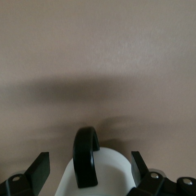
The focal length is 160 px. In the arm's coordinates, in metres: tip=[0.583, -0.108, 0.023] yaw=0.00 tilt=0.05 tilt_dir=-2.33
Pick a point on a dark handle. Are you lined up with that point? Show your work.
Dark handle: pixel (85, 162)
Spot straight below the gripper: (90, 156)
Offset right in the picture ≈ 0.000 m
Offset up in the picture ≈ 0.016 m (measured in the arm's xy plane; from this camera angle, the point appears below the landing spot)
Picture right, in the arm's axes = (cos(yaw), sin(yaw)) = (cos(0.00), sin(0.00)) = (1.000, 0.000)
Picture up, in the arm's axes = (-sin(yaw), cos(yaw)) = (0.000, 1.000)
Move = offset right * picture right + offset up * picture up = 0.000 * (1.000, 0.000) + 0.016 * (0.000, 1.000) = (0.000, 0.016) m
Target = tip + move = (0.583, -0.108) + (0.000, 0.016) = (0.583, -0.092) m
Distance to move = sqrt(0.000^2 + 0.016^2) = 0.016 m
Lined up (within 0.02 m)? 0.016 < 0.02, so yes
